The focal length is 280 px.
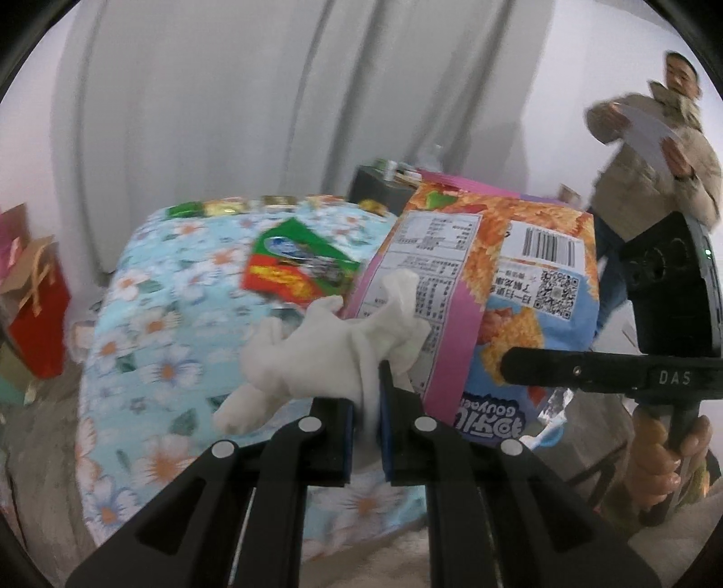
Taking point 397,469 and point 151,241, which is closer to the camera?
point 397,469

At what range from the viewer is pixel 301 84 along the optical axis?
0.839 m

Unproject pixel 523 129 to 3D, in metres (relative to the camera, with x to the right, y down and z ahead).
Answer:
(0.928, -0.997, 1.153)

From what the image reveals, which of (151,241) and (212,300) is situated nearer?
(212,300)

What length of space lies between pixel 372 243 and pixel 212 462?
0.457 m

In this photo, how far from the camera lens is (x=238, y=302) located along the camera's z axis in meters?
0.296

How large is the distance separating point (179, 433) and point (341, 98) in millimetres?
1198

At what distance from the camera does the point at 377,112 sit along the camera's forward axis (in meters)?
1.127

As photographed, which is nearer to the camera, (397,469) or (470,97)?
(397,469)

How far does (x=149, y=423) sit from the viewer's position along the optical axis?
16.4 centimetres

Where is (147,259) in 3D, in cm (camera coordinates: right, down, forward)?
(-30.0, -6.3, 30.3)

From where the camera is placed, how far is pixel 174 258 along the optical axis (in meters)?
0.319

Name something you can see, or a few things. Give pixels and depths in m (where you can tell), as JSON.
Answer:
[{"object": "person", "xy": [639, 187]}, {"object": "dark cabinet", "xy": [380, 190], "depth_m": 1.225}, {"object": "floral bed", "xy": [158, 326], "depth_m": 0.238}, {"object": "crumpled white tissue", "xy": [326, 358], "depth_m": 0.100}]

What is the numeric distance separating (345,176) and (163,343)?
3.900ft

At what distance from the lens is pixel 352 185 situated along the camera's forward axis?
4.474 feet

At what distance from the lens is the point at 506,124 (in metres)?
1.177

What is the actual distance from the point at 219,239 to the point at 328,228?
7.61 inches

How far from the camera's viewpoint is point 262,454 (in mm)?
63
